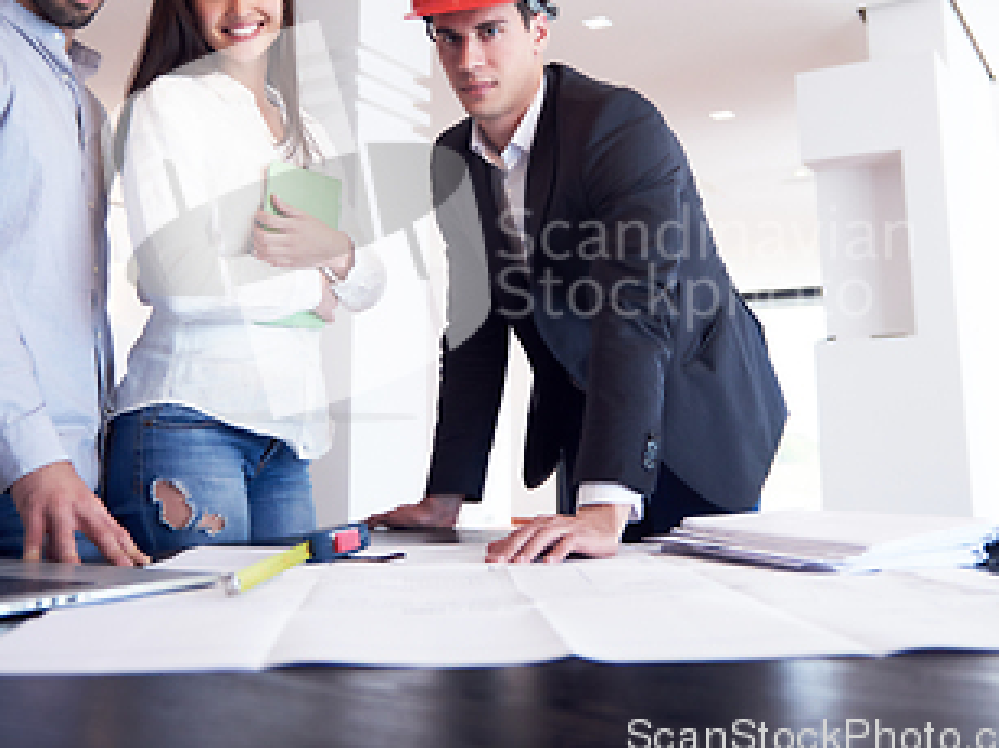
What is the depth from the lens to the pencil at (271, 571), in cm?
71.5
